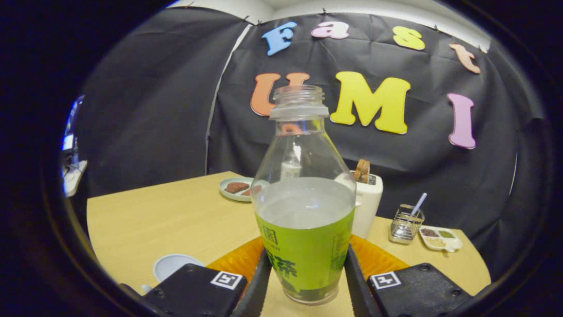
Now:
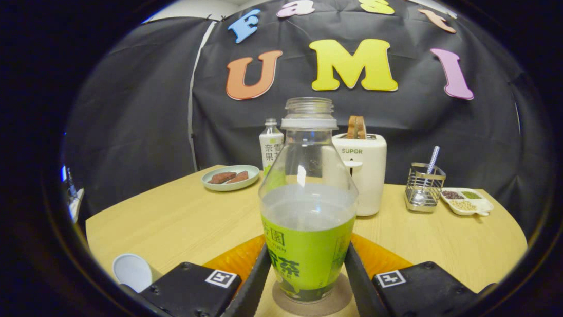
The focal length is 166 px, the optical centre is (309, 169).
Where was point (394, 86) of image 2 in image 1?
[404, 130]
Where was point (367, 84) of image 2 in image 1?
[380, 124]
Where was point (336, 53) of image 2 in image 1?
[359, 88]
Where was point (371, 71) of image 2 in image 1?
[386, 111]
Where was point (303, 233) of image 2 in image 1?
moved
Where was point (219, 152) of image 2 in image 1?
[233, 160]
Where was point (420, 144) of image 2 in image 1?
[413, 187]
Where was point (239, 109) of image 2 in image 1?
[259, 124]
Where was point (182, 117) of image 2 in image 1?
[201, 117]
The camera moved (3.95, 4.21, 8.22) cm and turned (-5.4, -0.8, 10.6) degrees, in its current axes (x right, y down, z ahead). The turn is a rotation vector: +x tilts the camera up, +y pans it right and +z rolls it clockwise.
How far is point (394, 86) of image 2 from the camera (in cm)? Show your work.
Match in image 1: (404, 130)
Lens distortion: too large to triangulate
Depth ≈ 47.9 cm
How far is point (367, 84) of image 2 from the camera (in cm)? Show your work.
Match in image 1: (380, 124)
Lens distortion: too large to triangulate
Depth ≈ 50.9 cm
